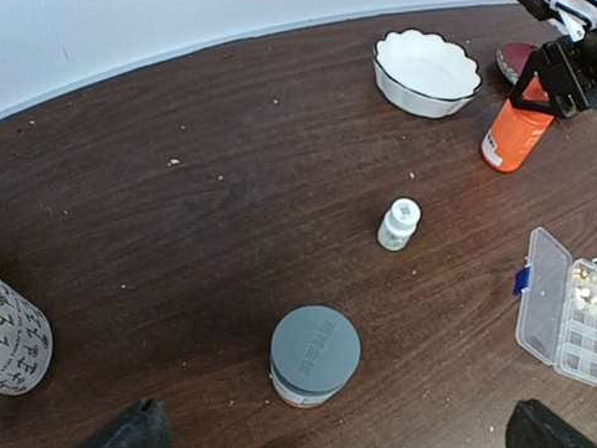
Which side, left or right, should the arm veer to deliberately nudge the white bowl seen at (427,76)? right
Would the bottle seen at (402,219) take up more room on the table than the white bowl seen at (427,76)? no
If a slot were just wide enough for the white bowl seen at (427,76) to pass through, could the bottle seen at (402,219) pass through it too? yes
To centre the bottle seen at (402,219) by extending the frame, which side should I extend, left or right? right
